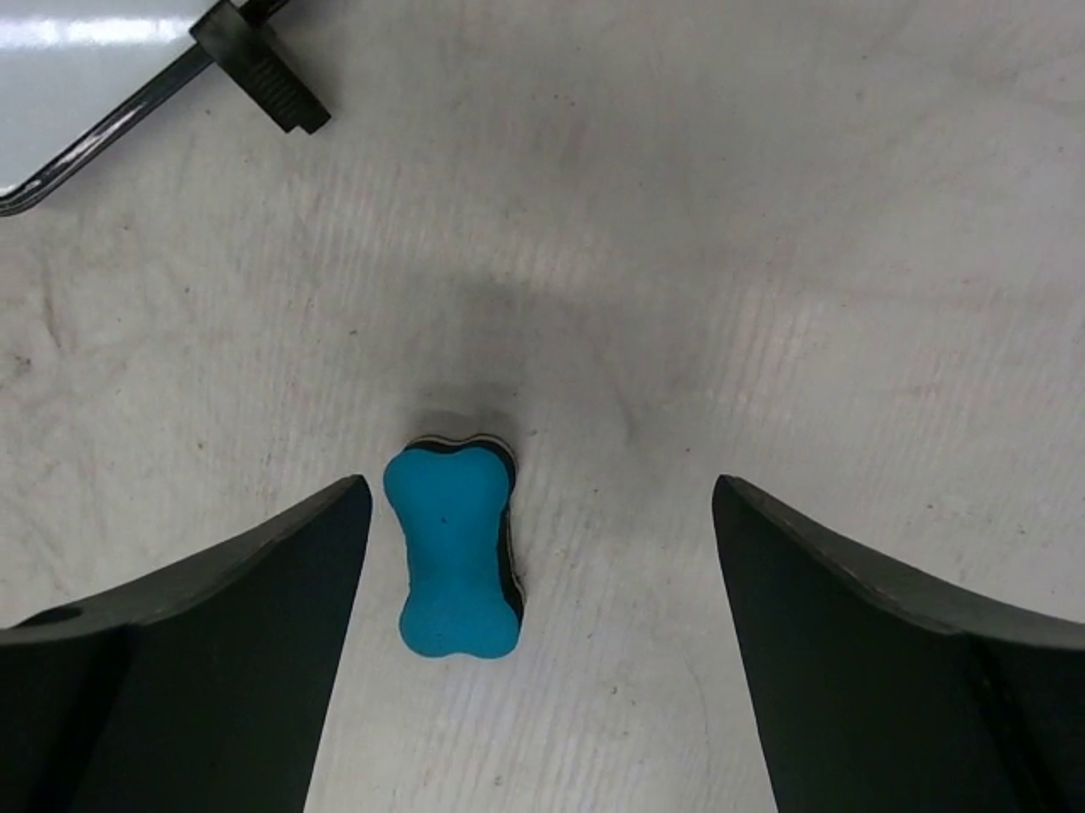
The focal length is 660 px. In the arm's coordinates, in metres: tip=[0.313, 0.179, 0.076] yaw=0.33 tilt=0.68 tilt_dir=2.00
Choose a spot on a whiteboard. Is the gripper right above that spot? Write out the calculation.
Whiteboard: at (66, 66)
Where the gripper would land: (559, 426)
Gap right in the image ≈ -0.125 m
Gap up in the image ≈ 0.103 m
Image right, in the arm's axes = (cos(yaw), sin(yaw)) = (cos(0.33), sin(0.33)) = (0.946, 0.324)
Image up, in the arm's axes = (-sin(yaw), cos(yaw)) = (-0.324, 0.946)
Move = gap right * image right + gap up * image up = -0.125 * (0.946, 0.324) + 0.103 * (-0.324, 0.946) = (-0.152, 0.057) m
Goal = tip + move = (0.313, 0.179) + (-0.152, 0.057) = (0.161, 0.236) m
Distance to move = sqrt((-0.152)^2 + 0.057^2) = 0.162 m
Lined up (within 0.02 m)? 0.162 >= 0.02, so no
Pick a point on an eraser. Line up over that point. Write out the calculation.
Eraser: at (453, 553)
Where the gripper would land: (559, 426)
Gap right in the image ≈ -0.032 m
Gap up in the image ≈ -0.035 m
Image right, in the arm's axes = (cos(yaw), sin(yaw)) = (cos(0.33), sin(0.33)) = (0.946, 0.324)
Image up, in the arm's axes = (-sin(yaw), cos(yaw)) = (-0.324, 0.946)
Move = gap right * image right + gap up * image up = -0.032 * (0.946, 0.324) + (-0.035) * (-0.324, 0.946) = (-0.019, -0.043) m
Goal = tip + move = (0.313, 0.179) + (-0.019, -0.043) = (0.294, 0.136) m
Distance to move = sqrt((-0.019)^2 + (-0.043)^2) = 0.047 m
Lined up already (within 0.02 m)? 0.047 >= 0.02, so no
